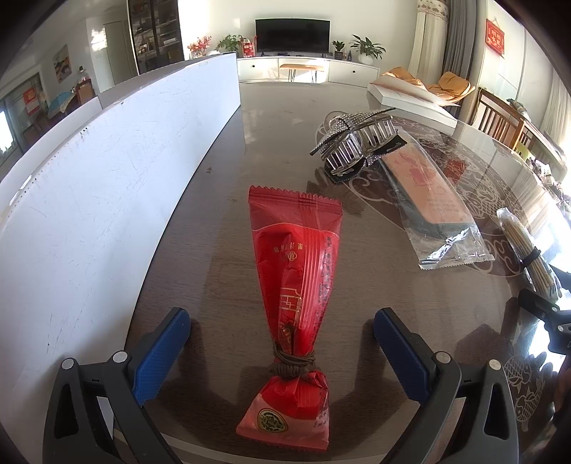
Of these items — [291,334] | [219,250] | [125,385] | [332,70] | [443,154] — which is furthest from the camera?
[332,70]

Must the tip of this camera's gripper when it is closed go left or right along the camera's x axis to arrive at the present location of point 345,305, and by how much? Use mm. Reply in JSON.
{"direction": "right", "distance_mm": 39}

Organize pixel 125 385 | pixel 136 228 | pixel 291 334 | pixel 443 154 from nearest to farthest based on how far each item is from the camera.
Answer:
pixel 125 385 → pixel 291 334 → pixel 136 228 → pixel 443 154

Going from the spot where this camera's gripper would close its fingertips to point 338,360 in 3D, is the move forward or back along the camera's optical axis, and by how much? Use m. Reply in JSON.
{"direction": "back", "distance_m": 0.028}

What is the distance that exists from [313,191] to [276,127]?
0.14 m

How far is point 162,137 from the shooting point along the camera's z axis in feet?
0.43

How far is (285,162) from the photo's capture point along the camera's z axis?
0.20 meters

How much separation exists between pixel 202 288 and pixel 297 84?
0.52 m

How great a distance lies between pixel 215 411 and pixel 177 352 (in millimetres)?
37

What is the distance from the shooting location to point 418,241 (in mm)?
143

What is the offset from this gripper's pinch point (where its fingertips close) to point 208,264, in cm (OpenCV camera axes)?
(-4.6, -2.4, 0.8)

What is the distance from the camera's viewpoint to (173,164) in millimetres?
154

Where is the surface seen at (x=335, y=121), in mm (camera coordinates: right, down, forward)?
(51, -115, 172)

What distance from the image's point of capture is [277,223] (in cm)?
8.6

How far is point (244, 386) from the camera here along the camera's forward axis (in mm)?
96

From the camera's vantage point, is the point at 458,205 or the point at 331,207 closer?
the point at 331,207

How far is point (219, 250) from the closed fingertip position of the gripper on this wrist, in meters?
0.05

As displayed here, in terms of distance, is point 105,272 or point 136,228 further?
point 136,228

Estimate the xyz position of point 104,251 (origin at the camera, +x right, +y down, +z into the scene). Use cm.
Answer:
(-9.2, 0.2, 8.9)

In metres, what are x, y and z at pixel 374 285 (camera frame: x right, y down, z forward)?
(0.060, 0.023, 0.128)

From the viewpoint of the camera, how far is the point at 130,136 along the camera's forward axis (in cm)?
9.6

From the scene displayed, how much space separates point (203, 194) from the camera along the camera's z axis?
179mm

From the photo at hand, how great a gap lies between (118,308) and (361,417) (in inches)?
5.78

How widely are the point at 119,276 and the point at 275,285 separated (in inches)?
3.67

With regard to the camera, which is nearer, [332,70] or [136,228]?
[136,228]

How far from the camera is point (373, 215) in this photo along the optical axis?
6.37 inches

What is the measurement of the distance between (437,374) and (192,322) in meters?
0.12
